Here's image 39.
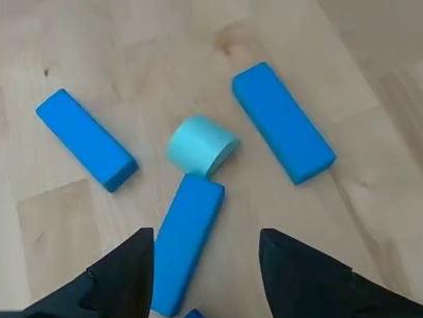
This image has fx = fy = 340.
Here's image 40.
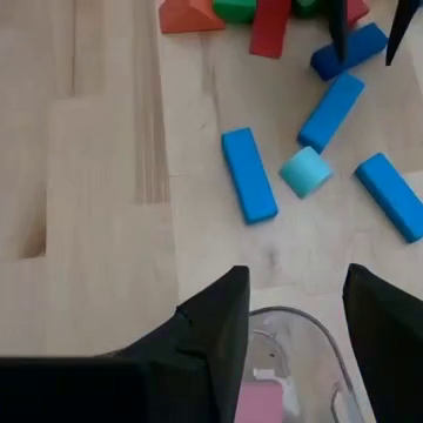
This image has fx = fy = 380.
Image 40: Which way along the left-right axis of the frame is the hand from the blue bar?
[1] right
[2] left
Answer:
2
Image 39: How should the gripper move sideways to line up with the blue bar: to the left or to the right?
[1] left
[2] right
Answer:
1
